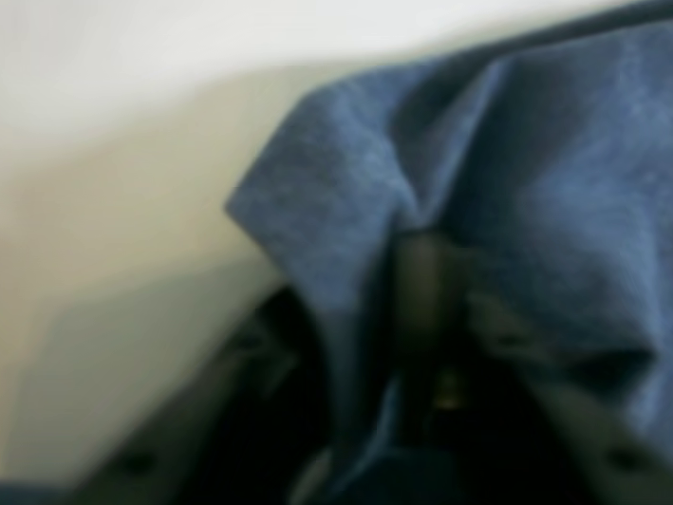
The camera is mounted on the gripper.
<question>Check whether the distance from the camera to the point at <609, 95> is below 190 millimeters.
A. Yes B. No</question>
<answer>A. Yes</answer>
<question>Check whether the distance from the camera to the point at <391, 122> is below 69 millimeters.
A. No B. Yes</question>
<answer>A. No</answer>
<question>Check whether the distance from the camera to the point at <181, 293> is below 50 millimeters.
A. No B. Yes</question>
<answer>A. No</answer>
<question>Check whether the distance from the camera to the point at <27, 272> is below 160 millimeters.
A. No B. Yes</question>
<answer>B. Yes</answer>
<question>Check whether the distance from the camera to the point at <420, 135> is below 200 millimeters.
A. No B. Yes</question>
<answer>B. Yes</answer>
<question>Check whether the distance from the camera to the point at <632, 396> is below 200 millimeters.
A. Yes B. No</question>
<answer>A. Yes</answer>
